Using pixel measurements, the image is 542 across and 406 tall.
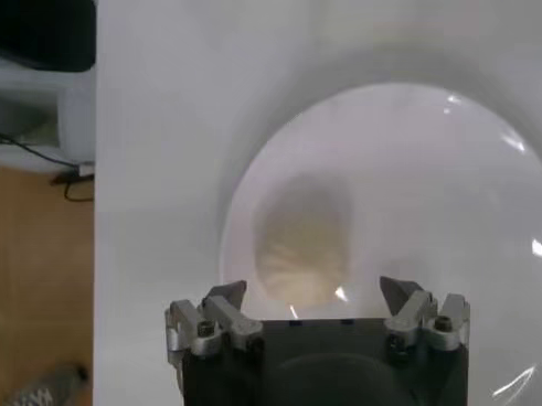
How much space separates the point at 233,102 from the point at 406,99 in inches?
6.20

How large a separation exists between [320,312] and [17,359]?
1.12m

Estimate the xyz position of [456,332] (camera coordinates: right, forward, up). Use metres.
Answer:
(0.078, 0.145, -0.055)

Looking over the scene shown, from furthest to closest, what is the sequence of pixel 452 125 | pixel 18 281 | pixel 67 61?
pixel 18 281, pixel 67 61, pixel 452 125

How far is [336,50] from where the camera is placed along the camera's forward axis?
13.41 inches

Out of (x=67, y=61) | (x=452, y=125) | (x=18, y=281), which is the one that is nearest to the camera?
(x=452, y=125)

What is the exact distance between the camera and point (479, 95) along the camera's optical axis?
335 millimetres

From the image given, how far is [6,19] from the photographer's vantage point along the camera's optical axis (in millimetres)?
750

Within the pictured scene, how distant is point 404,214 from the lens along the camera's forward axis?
1.086 ft

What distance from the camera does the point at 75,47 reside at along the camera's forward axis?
0.84 meters

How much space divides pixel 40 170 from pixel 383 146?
0.89m

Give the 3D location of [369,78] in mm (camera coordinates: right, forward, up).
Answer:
(94, 339, 118)

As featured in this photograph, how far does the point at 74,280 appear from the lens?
108.1 cm

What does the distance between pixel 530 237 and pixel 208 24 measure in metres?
0.36

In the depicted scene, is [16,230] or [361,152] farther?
[16,230]

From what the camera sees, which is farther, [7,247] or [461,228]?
[7,247]

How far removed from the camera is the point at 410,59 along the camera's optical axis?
0.34 m

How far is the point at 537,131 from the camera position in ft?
1.09

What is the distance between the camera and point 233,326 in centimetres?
15.8

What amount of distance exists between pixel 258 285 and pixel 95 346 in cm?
15.7

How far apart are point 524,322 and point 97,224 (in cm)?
40.5

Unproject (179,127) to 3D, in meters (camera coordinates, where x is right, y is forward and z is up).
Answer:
(-0.083, 0.342, 0.069)

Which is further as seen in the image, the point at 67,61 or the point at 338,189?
the point at 67,61
